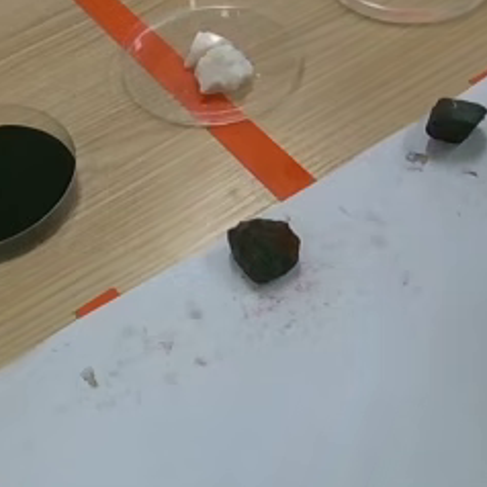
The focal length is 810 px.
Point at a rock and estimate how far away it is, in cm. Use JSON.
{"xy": [267, 246], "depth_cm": 32.1}
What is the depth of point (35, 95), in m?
0.416
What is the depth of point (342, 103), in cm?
38.5
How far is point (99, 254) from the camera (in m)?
0.347
